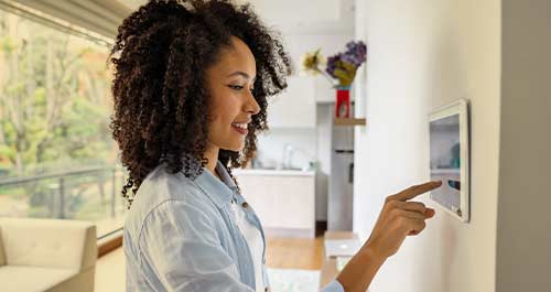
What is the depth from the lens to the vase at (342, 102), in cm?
251.8
